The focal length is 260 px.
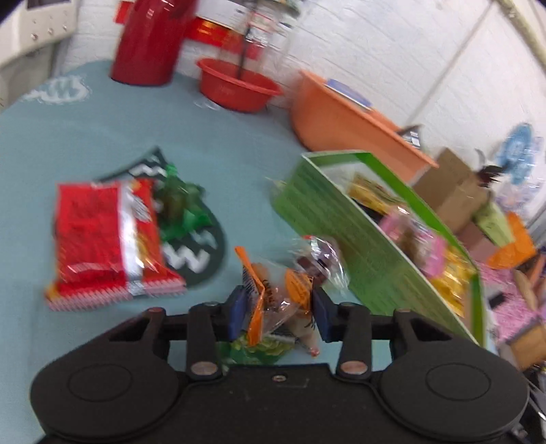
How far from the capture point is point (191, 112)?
350 mm

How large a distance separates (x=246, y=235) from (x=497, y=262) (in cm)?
138.8

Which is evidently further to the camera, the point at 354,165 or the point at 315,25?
the point at 315,25

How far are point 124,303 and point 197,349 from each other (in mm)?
101

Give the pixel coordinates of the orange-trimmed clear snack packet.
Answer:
(273, 303)

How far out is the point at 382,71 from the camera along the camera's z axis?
0.523 metres

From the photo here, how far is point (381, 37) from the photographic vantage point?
0.450 m

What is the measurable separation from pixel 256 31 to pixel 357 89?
31.3cm

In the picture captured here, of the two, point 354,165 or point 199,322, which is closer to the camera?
point 199,322

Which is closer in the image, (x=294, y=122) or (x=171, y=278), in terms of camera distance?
(x=171, y=278)

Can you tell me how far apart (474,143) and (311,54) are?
2.380ft

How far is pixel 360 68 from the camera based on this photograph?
51.7 cm

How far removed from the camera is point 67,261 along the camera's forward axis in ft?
0.364

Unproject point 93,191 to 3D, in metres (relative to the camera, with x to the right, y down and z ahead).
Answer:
(-0.135, -0.031, 0.147)

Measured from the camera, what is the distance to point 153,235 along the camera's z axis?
150 millimetres

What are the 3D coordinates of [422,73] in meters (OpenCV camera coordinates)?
(0.402, -0.453, 0.524)

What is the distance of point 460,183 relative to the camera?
666mm

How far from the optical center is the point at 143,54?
31.0cm
